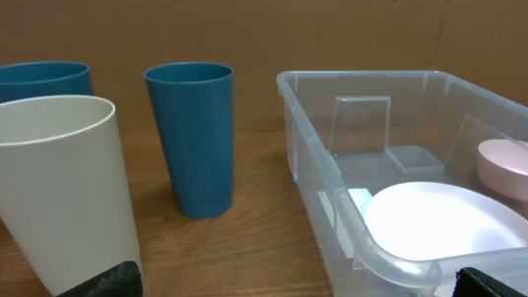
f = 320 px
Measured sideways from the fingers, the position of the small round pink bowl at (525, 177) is 25.9 cm to the right.
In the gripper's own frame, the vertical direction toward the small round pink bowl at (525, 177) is down.
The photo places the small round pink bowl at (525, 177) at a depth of 36.3 cm.
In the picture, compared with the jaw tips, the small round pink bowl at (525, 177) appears higher.
